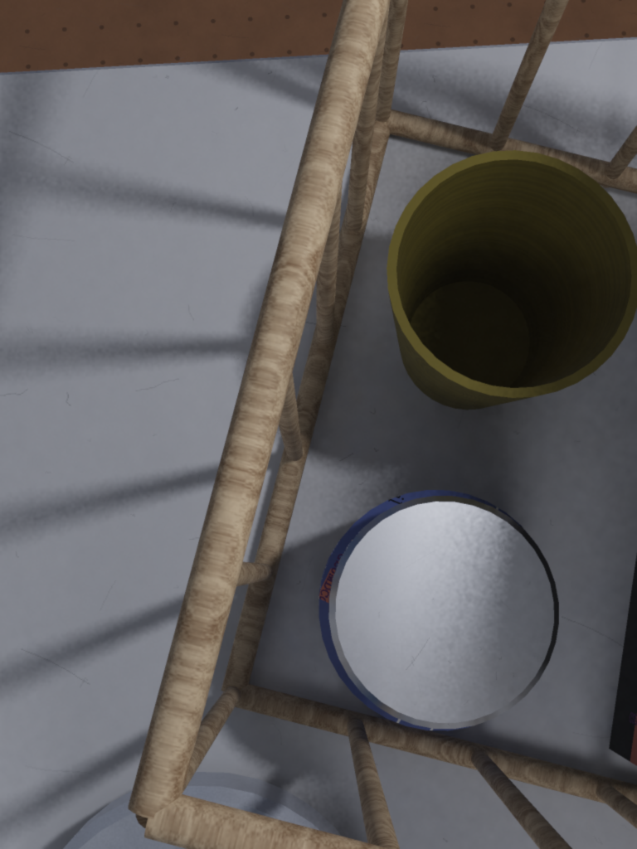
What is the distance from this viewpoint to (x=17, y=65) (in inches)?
45.60

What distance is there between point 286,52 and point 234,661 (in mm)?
886

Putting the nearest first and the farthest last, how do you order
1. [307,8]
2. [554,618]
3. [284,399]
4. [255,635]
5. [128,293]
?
[284,399]
[554,618]
[255,635]
[128,293]
[307,8]

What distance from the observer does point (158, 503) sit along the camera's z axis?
435 millimetres

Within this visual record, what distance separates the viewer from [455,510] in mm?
340

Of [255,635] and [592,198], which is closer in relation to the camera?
[592,198]

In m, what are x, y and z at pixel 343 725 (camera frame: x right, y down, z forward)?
(0.009, 0.113, 0.413)

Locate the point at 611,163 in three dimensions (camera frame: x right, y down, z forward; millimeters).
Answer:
(115, -102, 432)

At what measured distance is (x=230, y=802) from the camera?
1.268ft

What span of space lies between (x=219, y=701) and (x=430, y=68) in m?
0.270

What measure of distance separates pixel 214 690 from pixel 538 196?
0.220 metres

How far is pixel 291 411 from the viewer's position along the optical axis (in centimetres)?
29.7

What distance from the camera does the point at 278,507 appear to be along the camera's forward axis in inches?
16.68

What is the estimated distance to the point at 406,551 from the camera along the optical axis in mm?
338

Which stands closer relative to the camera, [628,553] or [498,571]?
[498,571]

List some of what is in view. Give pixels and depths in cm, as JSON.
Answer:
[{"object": "jar", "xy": [438, 610], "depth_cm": 33.6}]

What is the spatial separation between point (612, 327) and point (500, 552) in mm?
78

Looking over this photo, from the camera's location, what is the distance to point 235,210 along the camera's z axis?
451mm
